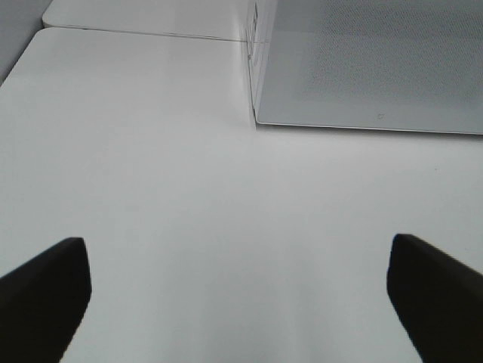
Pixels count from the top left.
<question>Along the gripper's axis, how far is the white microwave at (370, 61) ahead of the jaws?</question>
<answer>0.367 meters</answer>
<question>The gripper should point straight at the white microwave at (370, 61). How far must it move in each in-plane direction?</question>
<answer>0.164 meters right, then 0.028 meters up</answer>
